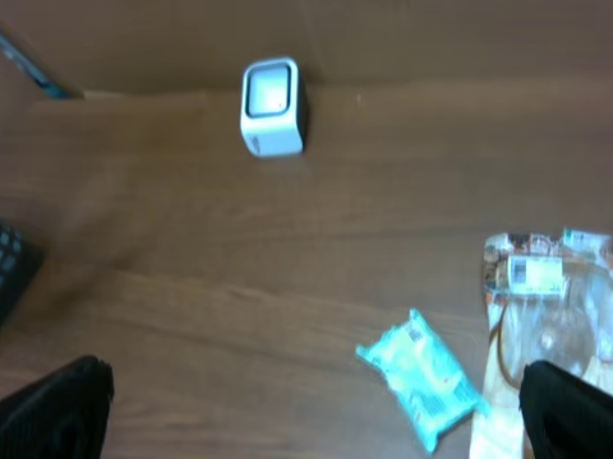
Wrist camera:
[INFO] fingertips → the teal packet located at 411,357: 0.35 m.
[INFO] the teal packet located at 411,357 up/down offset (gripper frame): 0.23 m down.
